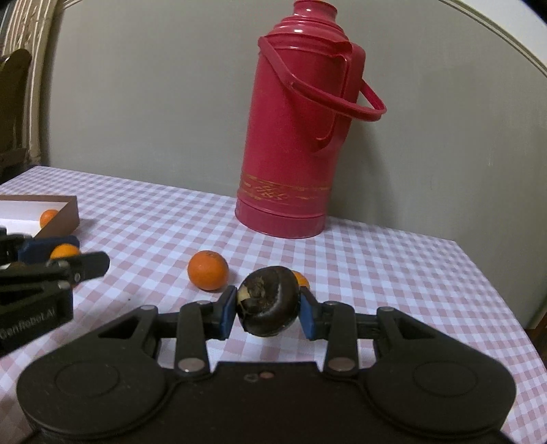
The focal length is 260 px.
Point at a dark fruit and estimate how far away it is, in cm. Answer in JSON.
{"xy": [268, 299], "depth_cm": 12.6}
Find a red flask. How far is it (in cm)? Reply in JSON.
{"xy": [312, 62], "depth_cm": 26.7}
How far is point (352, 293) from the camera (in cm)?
27.7
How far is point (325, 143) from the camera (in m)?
0.302
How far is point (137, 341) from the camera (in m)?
0.064
